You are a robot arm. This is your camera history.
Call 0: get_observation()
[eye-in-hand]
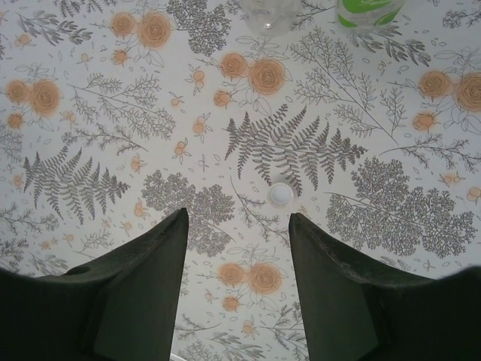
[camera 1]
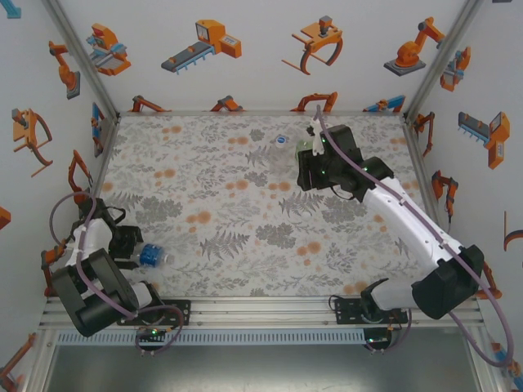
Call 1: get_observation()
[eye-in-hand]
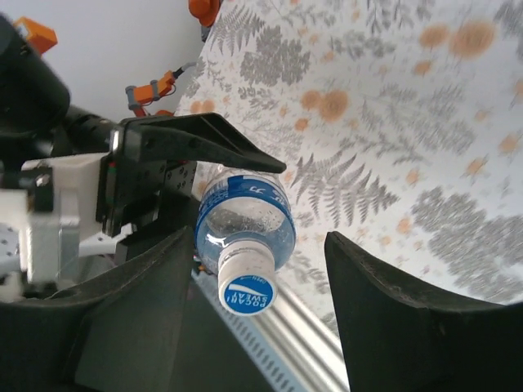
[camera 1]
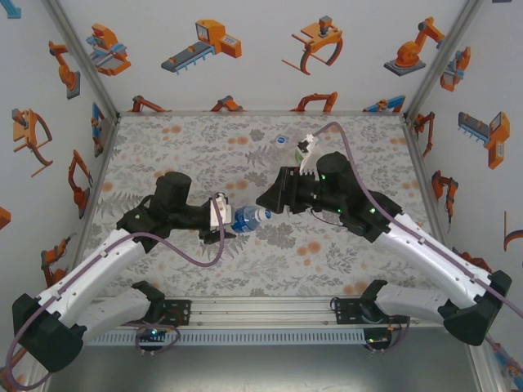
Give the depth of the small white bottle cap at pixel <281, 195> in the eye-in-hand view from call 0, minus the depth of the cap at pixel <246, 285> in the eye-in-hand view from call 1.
18.6 cm

